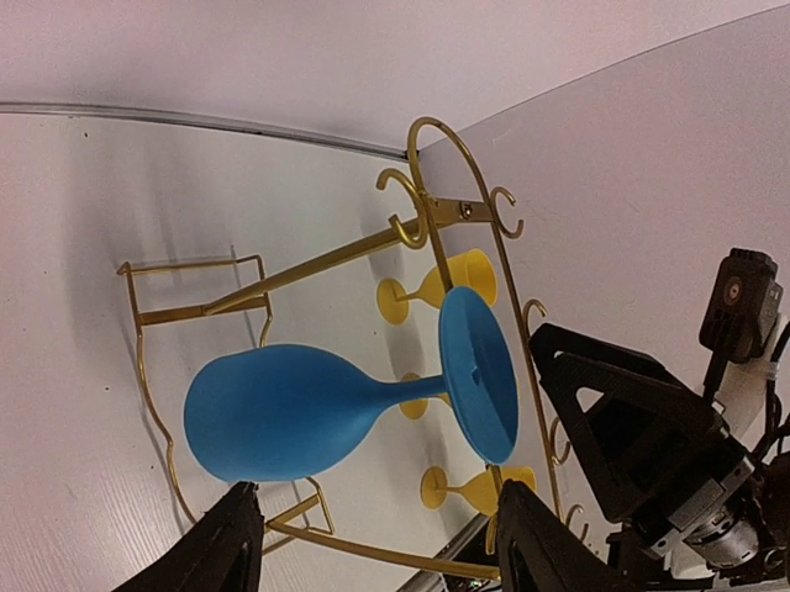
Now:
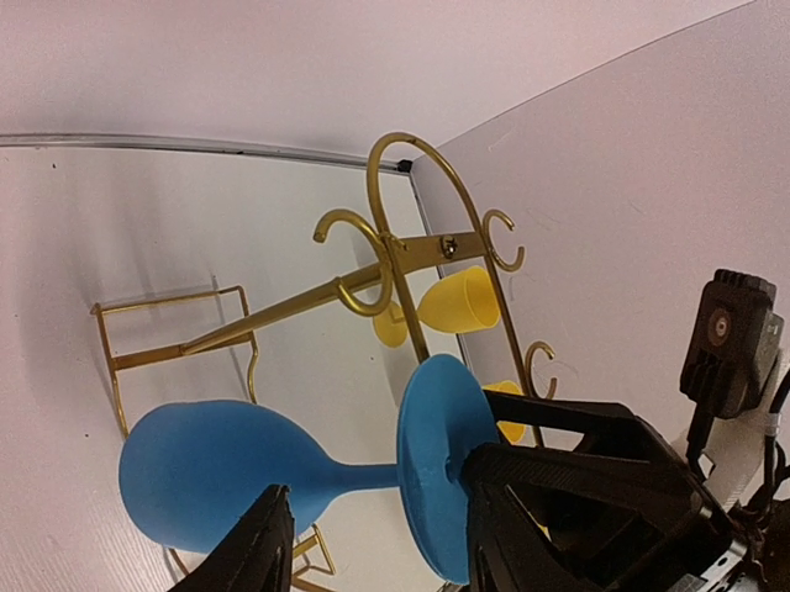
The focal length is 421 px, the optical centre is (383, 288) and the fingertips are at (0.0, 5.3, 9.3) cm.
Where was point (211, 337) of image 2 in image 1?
[232, 297]
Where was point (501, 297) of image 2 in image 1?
[505, 260]
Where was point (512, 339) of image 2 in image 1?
[513, 294]
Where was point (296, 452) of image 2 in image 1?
[345, 378]
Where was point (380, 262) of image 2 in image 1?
[418, 214]
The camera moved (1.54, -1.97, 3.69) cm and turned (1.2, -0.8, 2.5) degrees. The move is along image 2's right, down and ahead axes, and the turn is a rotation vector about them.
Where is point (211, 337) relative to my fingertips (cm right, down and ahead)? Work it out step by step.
Match in image 1: (232, 297)
Lens distortion: too large to triangulate
Depth by eye ≈ 30.2 cm
Right of the camera ≈ -13.1 cm
Down from the camera ≈ 3.7 cm
Offset = (right, down, depth) − fingertips = (-13.1, 3.7, 30.2) − (0.0, 5.3, 9.3) = (-13.1, -1.6, 20.9) cm
If I closed now, would that point be between the fingertips? no
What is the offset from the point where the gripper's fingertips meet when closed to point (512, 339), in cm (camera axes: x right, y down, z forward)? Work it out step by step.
Match in image 1: (513, 294)
Lens distortion: small
Without the rotation = (513, 294) rotated by (-1.2, 0.8, -2.5) degrees = (520, 297)
Parallax in y = 297 − 339 = -42 px
Pixels from centre = 297 − 288 = 9 px
Depth = (focal length × move down − pixels from centre × move ahead) / parallax = (421 × (-1.97) − 9 × 3.69) / (-42) = (-829.37 − 33.21) / (-42) = -862.58 / (-42) = 20.5 cm
Right of the camera ≈ 6.5 cm
Down from the camera ≈ 2.6 cm
Offset = (right, down, depth) − fingertips = (6.5, 2.6, 20.5) − (0.0, 5.3, 9.3) = (6.5, -2.7, 11.2) cm
If I closed now, would that point be between the fingertips? no
